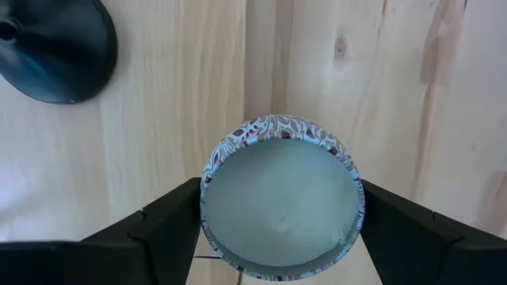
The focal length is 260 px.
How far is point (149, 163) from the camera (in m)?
0.154
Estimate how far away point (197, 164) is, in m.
0.154
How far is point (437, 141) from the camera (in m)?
0.196
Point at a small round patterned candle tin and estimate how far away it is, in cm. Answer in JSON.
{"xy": [279, 201], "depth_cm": 8.6}
